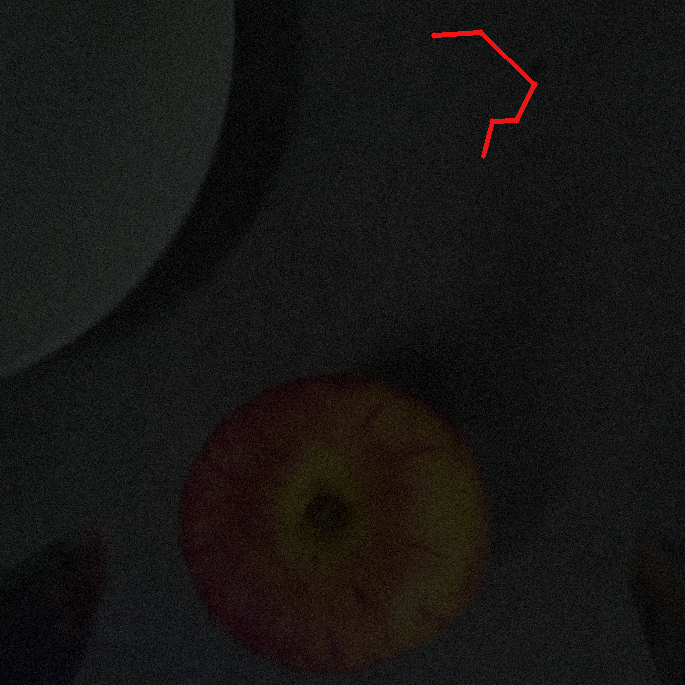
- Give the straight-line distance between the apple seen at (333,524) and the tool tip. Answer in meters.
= 0.031
